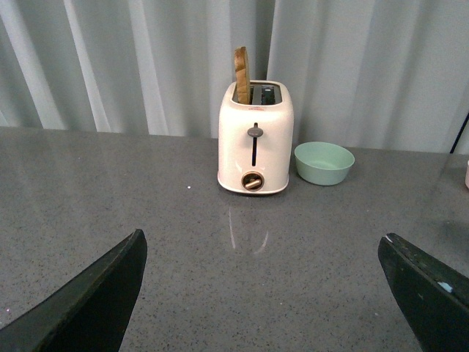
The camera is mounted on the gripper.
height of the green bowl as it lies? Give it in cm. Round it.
5 centimeters.

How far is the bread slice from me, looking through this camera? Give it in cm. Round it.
50 centimeters.

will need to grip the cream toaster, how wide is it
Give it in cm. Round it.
12 centimeters.

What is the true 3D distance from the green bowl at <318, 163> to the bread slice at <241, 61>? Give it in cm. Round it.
29 centimeters.

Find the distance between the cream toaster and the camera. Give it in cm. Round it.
46 centimeters.

